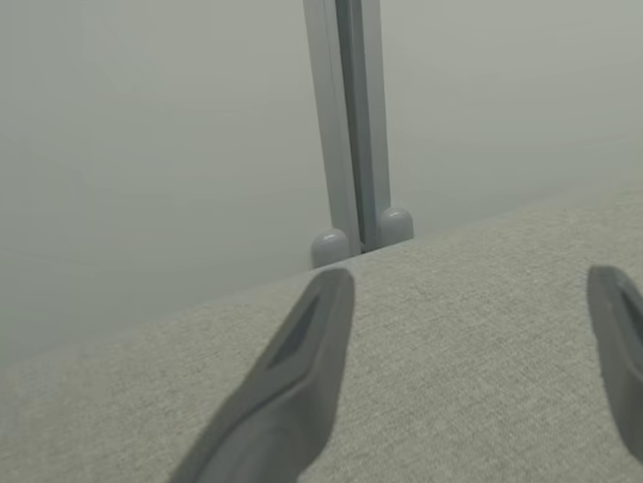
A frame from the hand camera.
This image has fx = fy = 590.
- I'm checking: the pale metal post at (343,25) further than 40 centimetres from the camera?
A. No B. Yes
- B
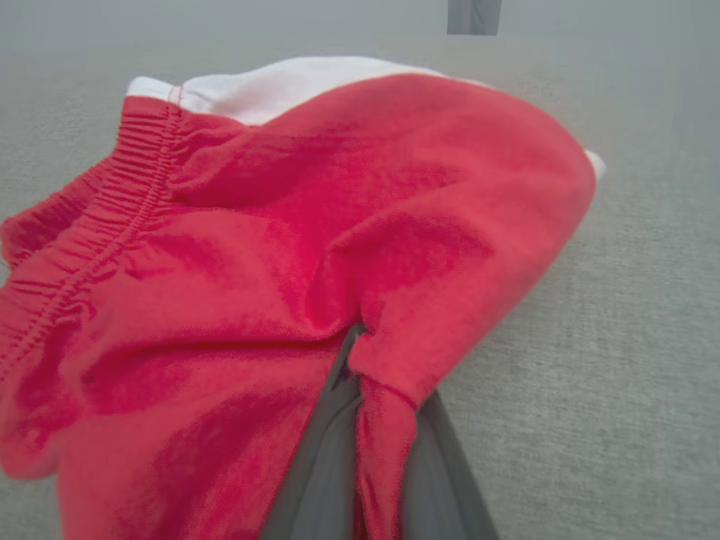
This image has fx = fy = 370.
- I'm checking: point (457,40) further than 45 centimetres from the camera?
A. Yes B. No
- B
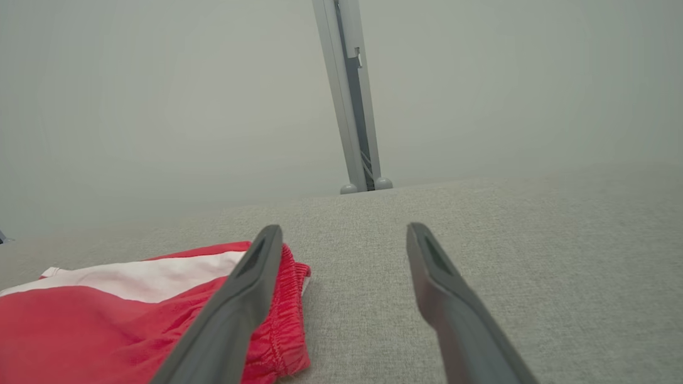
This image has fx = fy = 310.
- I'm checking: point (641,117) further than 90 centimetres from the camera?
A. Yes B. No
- B
